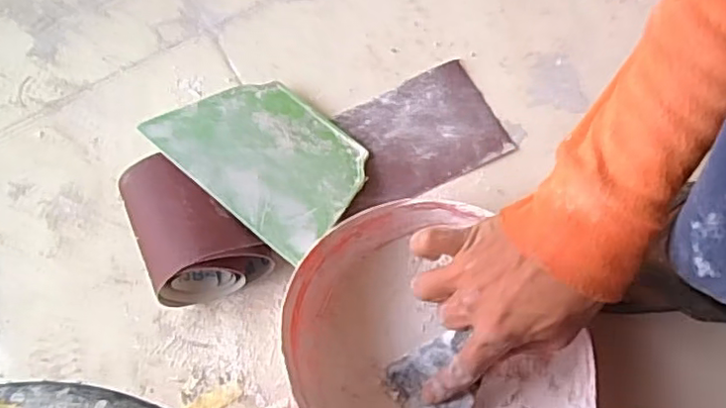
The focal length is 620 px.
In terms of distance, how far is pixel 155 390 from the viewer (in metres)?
0.470

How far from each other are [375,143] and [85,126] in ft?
0.878

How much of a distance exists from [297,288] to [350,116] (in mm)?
185

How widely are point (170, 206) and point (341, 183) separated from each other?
0.135 m

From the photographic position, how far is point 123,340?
19.25 inches

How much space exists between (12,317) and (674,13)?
1.706 ft

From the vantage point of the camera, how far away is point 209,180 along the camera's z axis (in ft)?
1.550

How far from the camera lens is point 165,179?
0.470m

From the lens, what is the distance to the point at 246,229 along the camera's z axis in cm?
45.9

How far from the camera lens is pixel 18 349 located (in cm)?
49.0

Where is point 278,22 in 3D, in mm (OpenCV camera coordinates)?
(-82, -176, 598)

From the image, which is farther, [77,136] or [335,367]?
[77,136]

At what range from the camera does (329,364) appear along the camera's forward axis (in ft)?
1.527

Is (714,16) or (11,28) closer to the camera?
(714,16)

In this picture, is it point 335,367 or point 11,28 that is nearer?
point 335,367

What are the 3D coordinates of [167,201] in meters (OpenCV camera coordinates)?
(-0.146, -0.002, 0.462)

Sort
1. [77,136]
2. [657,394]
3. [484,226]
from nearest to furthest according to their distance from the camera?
1. [484,226]
2. [657,394]
3. [77,136]

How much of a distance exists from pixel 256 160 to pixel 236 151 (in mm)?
18

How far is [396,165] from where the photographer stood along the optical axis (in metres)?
0.531

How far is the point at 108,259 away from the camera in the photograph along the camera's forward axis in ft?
1.684

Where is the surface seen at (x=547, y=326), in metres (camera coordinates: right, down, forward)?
(0.110, 0.073, 0.369)

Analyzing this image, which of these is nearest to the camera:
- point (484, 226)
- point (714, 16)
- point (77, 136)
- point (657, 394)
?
point (714, 16)

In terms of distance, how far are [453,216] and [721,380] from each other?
0.229m
